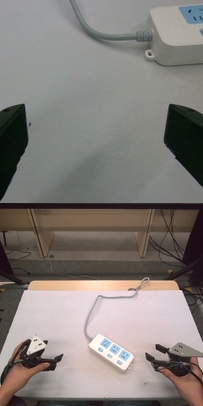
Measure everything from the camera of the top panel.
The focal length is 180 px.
Looking at the spot at pixel <67, 184> and the spot at pixel <106, 114>, what sits nearer the lens is the spot at pixel <67, 184>.
The camera sees the spot at pixel <194, 12> at a depth of 0.216 m.
The distance between the lens and the spot at pixel <172, 157> is 0.151 m.
In camera coordinates, the spot at pixel <195, 19> has a depth of 0.208 m.
Looking through the camera, the spot at pixel <196, 11> is about 0.217 m away.
